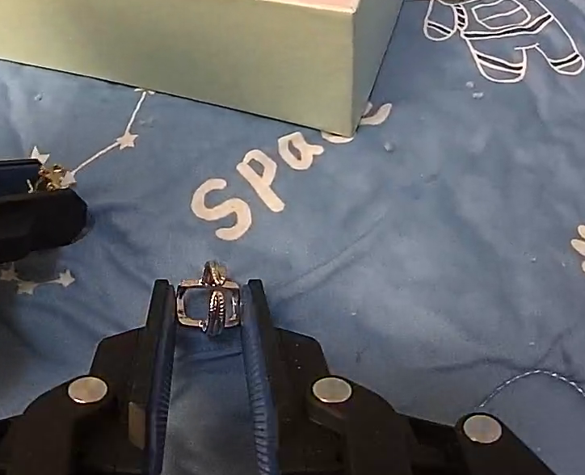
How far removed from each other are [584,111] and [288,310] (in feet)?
0.430

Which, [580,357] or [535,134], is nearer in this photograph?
[580,357]

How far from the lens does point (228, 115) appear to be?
16.8cm

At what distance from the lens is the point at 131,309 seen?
0.134 meters

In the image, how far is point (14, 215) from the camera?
0.408ft

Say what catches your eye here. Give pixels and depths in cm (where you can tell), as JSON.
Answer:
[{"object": "quilt", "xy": [570, 130], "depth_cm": 15.5}, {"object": "silver ring", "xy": [208, 301]}]

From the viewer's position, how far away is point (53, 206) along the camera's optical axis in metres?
0.134

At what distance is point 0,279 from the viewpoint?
137 mm

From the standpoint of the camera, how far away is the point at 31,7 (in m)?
0.156

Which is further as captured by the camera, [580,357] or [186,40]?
[186,40]

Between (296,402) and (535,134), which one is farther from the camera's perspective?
(535,134)

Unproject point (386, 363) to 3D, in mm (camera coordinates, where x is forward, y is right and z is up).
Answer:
(124, 25, -33)

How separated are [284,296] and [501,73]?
0.382 feet

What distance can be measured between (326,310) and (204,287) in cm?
3.3

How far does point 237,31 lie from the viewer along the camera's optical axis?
0.445 feet

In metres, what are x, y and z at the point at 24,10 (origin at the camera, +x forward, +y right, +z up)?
(0.158, -0.103, 0.088)

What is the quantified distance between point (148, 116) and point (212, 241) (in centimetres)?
5.8

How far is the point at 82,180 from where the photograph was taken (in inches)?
6.18
